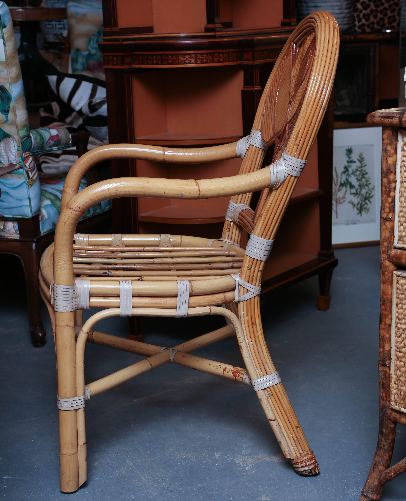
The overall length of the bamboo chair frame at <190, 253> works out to 1.1 m.
